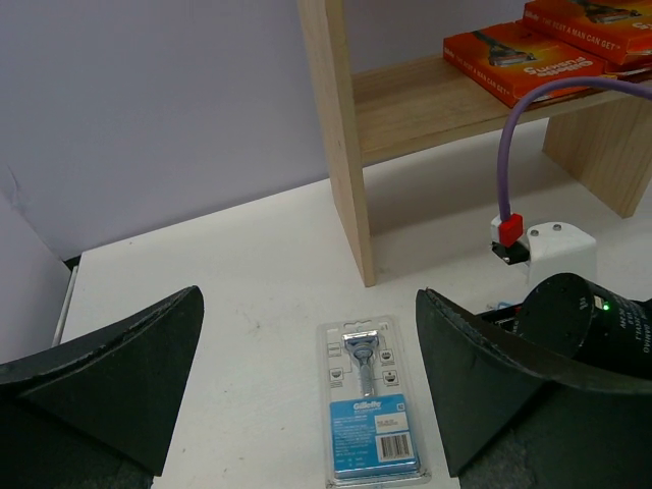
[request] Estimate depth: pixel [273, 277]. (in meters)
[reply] ~0.598 meters.
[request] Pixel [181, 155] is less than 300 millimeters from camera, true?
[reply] No.
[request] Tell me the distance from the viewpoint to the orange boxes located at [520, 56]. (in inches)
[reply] ~17.9 inches.
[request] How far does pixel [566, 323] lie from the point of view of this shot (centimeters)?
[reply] ~18.5 centimeters.
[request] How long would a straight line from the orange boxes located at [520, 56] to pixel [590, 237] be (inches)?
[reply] ~10.8 inches.
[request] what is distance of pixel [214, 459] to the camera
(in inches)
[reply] ~16.8 inches.
